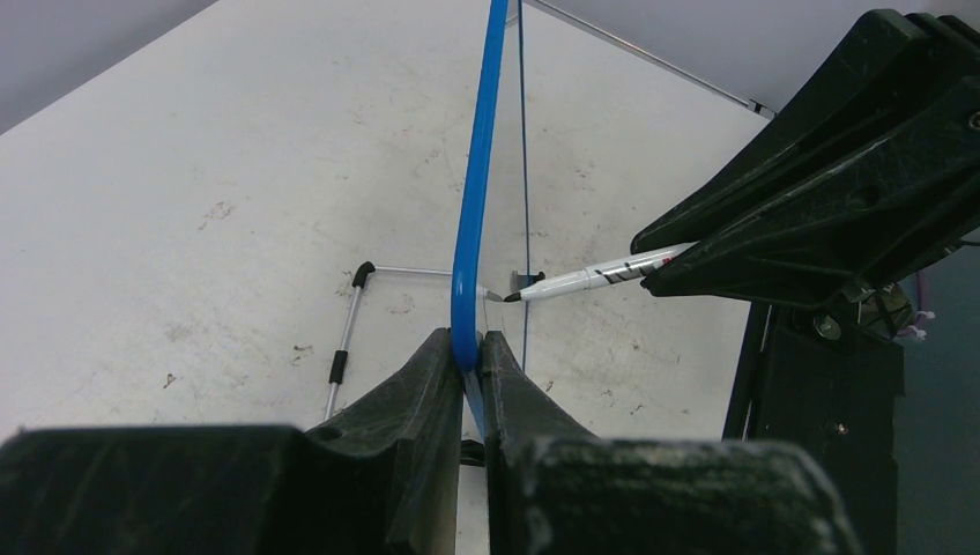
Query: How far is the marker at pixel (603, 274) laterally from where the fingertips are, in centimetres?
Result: Right 5.2 cm
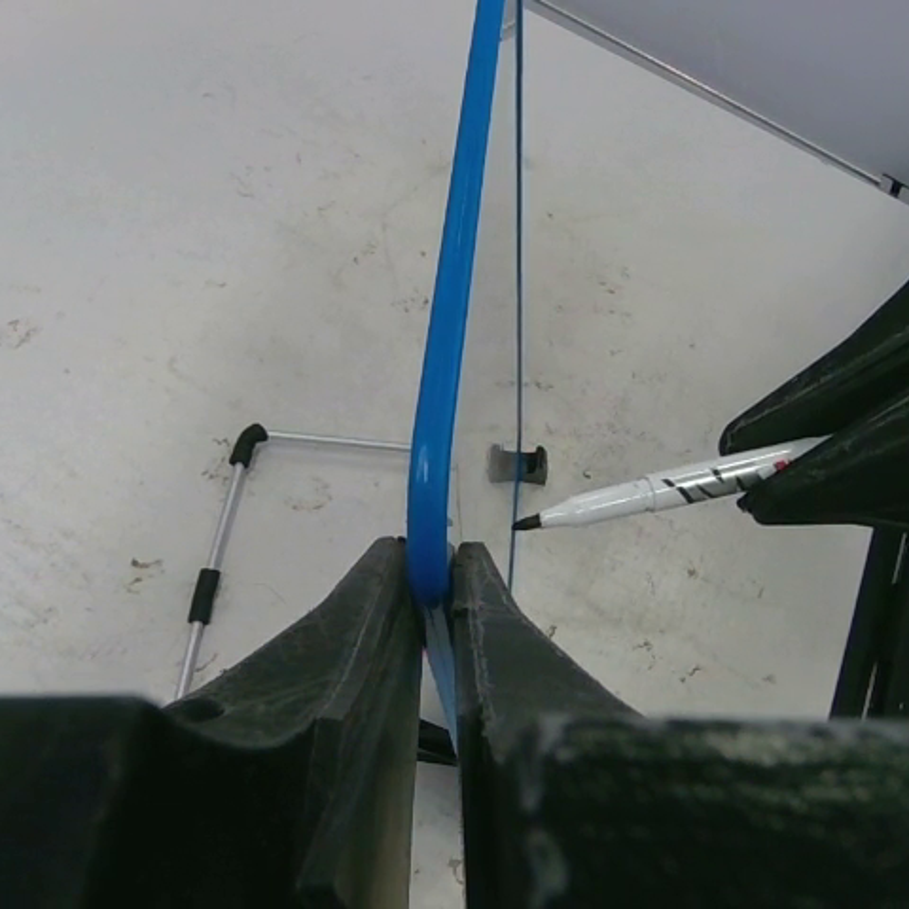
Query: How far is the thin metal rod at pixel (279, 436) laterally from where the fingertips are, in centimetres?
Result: Left 9.8 cm
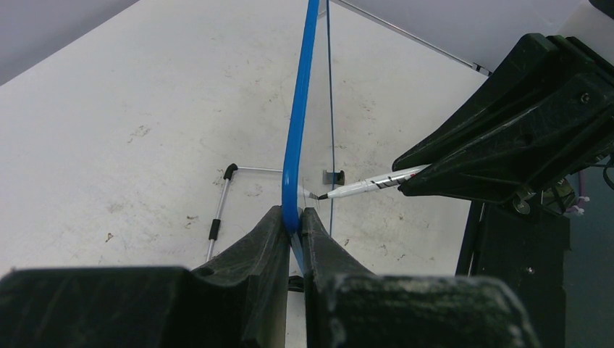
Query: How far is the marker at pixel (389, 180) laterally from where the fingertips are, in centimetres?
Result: Right 6.4 cm
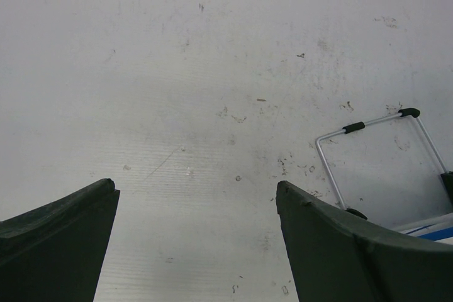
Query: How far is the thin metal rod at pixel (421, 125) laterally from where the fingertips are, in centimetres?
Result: Right 31.1 cm
